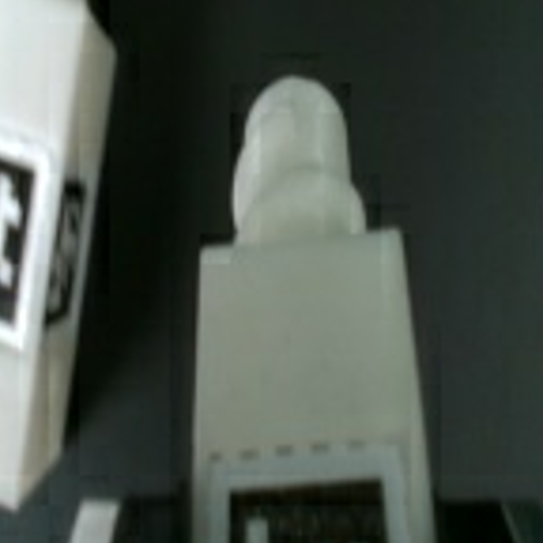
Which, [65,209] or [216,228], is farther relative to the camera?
[216,228]

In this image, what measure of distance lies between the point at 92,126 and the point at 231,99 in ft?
0.12

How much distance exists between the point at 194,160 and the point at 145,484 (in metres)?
0.05

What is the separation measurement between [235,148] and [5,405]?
67mm

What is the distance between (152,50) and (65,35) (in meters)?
0.03

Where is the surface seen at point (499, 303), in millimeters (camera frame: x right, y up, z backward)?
(62, -5, -163)

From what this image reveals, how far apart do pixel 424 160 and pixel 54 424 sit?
104mm

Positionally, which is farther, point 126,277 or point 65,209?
point 126,277

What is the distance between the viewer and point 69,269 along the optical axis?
0.14 m

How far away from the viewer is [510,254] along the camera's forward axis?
0.16 m

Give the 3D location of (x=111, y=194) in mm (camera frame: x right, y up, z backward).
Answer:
(-43, 12, -159)

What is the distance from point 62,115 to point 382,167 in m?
0.08

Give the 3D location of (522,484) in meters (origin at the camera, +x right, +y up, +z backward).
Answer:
(0.067, -0.032, -0.162)

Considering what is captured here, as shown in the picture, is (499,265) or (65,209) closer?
(65,209)

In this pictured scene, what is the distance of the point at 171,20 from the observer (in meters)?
0.16

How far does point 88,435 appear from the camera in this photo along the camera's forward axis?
15.8cm

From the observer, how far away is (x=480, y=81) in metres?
0.16

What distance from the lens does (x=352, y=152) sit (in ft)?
0.53

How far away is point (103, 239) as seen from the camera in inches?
6.25

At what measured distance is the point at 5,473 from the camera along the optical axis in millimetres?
128

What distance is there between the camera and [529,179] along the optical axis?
6.43 inches
